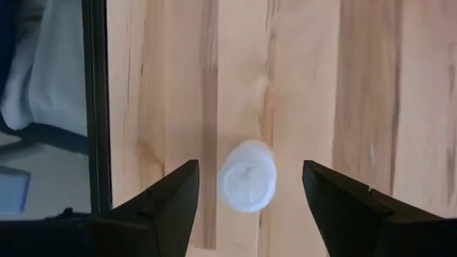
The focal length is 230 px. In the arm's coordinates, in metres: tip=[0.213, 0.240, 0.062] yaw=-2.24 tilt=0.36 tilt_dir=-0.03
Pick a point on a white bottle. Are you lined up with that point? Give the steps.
White bottle: at (246, 179)
Where the gripper would land: (258, 161)
Error right in the image ≈ -0.006 m
Error up in the image ≈ -0.010 m
Image right, in the arm's axes = (cos(yaw), sin(yaw)) = (cos(-2.24), sin(-2.24)) = (-0.620, -0.784)
Image up, in the arm's axes = (-sin(yaw), cos(yaw)) = (0.784, -0.620)
Move = error right × image right + error up × image up = -0.006 × (-0.620, -0.784) + (-0.010) × (0.784, -0.620) = (-0.004, 0.011) m
Target = tip + move = (0.213, 0.240) + (-0.004, 0.011) = (0.209, 0.251) m
Distance to move = √((-0.004)² + 0.011²) = 0.012 m
Lined up (within 0.02 m)? 0.012 < 0.02, so yes
